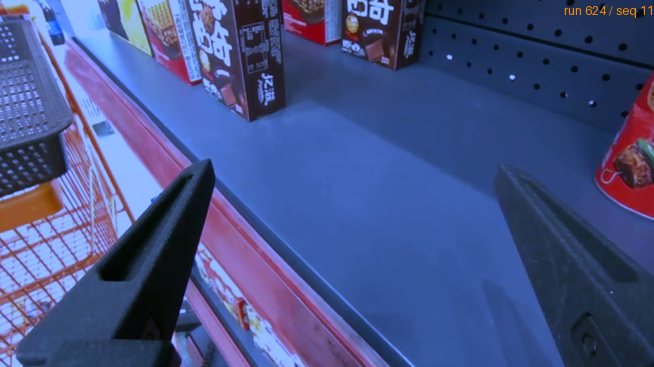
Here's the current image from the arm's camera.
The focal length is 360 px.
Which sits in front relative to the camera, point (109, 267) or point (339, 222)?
Point (109, 267)
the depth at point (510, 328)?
203mm
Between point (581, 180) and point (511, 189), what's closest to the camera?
Point (511, 189)
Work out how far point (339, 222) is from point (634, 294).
205mm
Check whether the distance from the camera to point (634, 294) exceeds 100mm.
No
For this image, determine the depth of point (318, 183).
303mm
